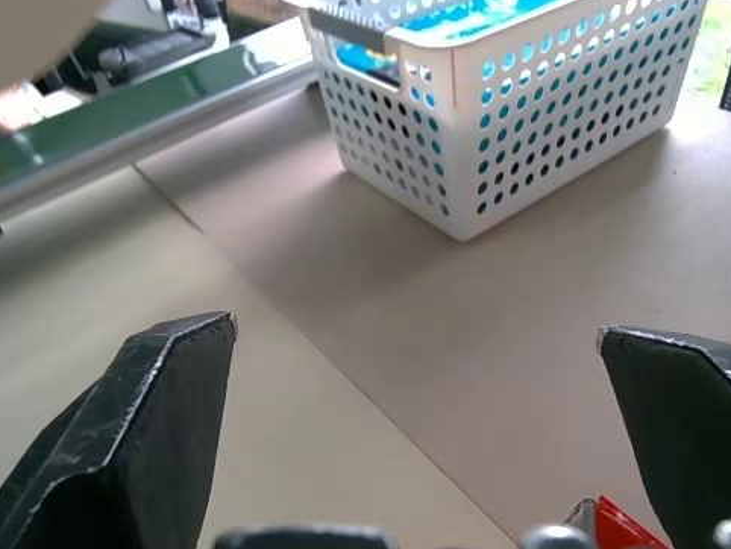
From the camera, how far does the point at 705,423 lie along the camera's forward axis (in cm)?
7.2

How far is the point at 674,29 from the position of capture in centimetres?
40.6

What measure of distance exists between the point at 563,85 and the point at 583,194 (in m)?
0.083

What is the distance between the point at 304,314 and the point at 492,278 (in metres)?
0.113

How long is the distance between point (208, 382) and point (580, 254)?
31.8cm

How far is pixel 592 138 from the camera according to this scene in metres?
0.411

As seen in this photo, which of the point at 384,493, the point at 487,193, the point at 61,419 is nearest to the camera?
the point at 61,419

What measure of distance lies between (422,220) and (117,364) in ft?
1.135

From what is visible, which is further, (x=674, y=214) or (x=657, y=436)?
(x=674, y=214)

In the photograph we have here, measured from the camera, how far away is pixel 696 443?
0.074 m

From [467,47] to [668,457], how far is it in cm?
25.7

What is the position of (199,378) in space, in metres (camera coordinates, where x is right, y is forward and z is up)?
(-0.023, 0.083, -0.014)

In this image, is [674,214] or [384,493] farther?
[674,214]

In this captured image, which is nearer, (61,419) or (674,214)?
(61,419)

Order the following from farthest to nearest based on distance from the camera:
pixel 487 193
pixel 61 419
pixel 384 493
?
pixel 487 193, pixel 384 493, pixel 61 419

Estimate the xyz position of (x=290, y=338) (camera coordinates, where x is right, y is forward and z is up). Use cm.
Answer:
(-4.2, 33.5, -3.6)

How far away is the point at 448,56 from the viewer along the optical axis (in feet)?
0.978

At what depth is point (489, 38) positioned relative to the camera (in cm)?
30.5

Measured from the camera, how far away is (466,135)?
12.94 inches

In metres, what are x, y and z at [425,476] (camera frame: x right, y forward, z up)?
(0.026, 0.257, -0.088)

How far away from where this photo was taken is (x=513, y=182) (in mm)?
380

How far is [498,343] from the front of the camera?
0.314 m

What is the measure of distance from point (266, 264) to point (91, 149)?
0.145 metres
